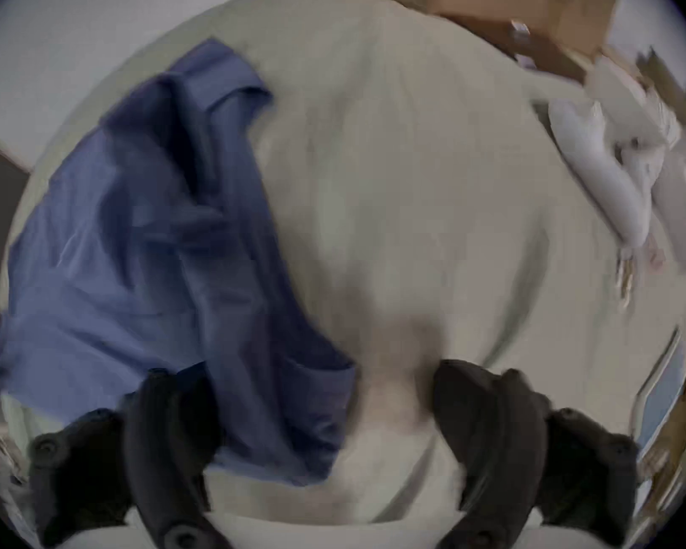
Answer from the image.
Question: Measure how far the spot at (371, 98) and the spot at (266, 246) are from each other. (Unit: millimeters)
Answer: 110 millimetres

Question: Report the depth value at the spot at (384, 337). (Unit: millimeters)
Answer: 96 millimetres

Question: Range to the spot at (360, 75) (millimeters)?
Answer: 127 millimetres

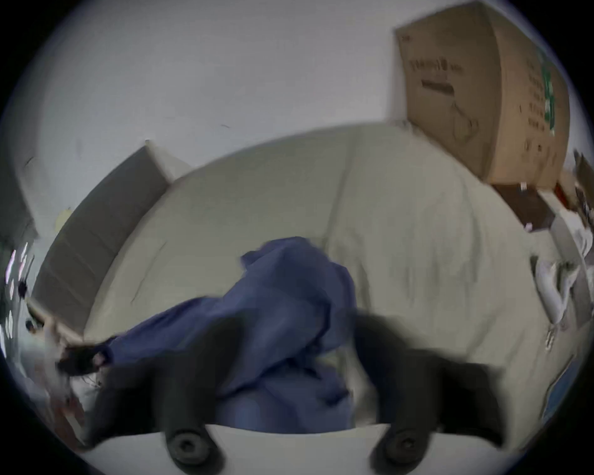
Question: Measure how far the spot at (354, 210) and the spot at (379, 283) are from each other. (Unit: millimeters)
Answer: 146 millimetres

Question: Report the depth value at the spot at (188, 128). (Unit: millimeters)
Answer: 783 millimetres

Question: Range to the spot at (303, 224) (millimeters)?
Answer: 324 millimetres

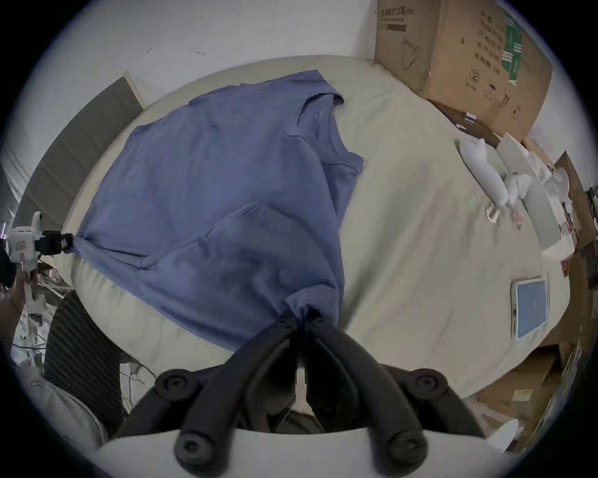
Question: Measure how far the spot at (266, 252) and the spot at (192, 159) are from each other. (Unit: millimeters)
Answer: 194 millimetres

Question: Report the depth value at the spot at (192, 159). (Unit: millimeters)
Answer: 214 millimetres

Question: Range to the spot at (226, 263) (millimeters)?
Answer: 153 millimetres

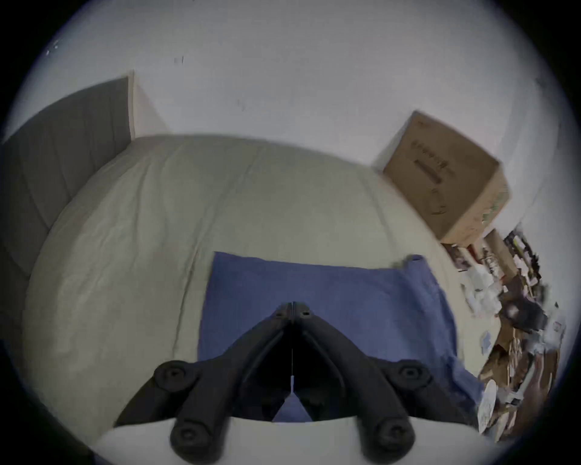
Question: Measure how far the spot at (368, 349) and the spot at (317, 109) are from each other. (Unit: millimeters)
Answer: 921 millimetres

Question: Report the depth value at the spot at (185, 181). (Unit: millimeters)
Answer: 412 millimetres

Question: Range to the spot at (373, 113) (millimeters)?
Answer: 709 millimetres

